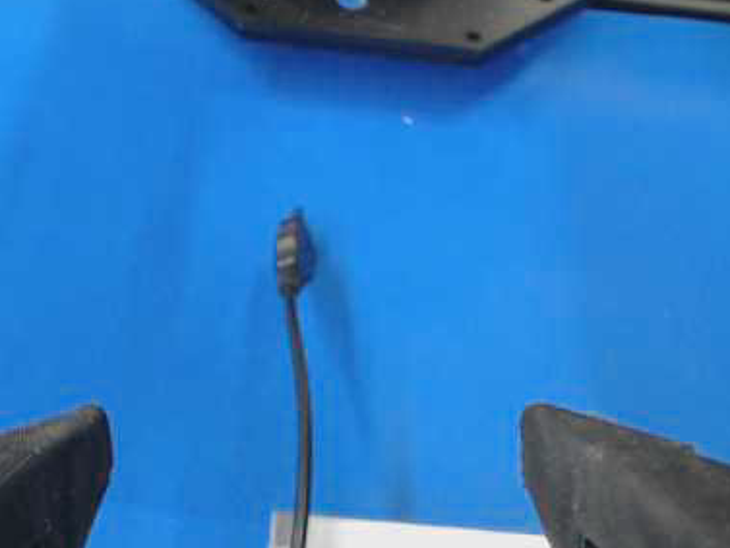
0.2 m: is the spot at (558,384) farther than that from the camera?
Yes

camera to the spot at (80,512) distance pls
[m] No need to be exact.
0.14 m

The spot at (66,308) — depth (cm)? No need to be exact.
37 cm

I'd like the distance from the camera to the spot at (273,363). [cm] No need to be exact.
37 cm

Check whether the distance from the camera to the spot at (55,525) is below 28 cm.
Yes

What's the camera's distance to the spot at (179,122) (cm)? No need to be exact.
43 cm

